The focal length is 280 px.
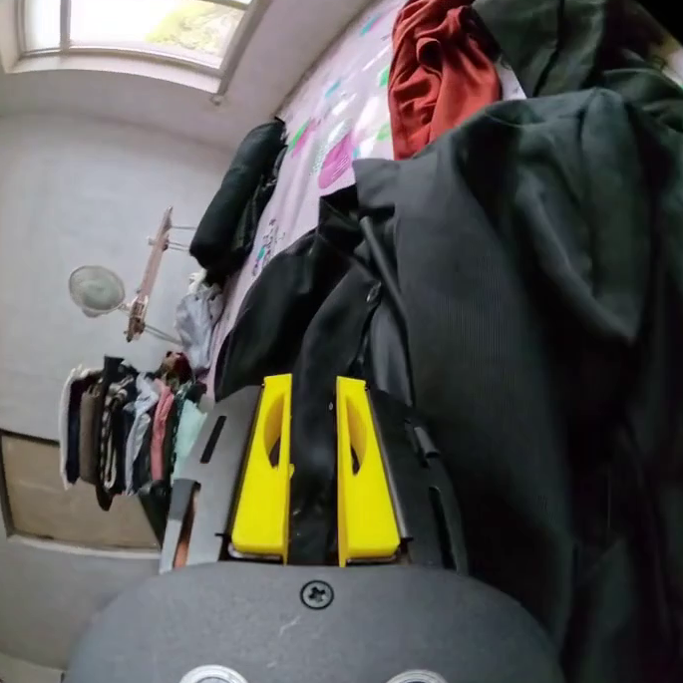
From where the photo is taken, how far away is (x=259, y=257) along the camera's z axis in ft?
2.42

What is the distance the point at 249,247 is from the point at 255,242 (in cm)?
3.0

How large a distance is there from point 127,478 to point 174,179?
2.24 metres

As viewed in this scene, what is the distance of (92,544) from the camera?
1.31 meters

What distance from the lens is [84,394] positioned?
0.69 m

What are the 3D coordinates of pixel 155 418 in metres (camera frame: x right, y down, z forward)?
(-0.631, 0.247, 0.792)

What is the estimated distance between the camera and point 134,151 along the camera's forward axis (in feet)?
5.53

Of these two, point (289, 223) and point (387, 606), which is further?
point (289, 223)

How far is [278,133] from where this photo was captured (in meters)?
0.90

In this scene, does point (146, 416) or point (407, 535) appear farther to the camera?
point (146, 416)

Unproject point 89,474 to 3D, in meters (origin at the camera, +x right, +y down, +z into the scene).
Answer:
(-0.914, 0.456, 0.676)

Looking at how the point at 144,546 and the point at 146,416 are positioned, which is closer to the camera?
the point at 146,416

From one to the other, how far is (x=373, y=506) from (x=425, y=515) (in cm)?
1.4

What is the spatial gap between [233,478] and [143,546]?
2790mm

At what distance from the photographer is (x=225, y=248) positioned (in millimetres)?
854

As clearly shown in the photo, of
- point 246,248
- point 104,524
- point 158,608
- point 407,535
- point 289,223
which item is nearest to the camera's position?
point 158,608

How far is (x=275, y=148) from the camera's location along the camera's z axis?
89.4 centimetres

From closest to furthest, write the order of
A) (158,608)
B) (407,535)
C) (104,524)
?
1. (158,608)
2. (407,535)
3. (104,524)

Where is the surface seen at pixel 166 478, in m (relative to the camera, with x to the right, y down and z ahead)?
(-0.623, 0.475, 0.794)

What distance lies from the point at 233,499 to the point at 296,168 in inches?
32.78

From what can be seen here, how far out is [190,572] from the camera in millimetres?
37

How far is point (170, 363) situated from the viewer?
4.221 feet

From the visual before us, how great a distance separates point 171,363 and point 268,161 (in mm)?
1061
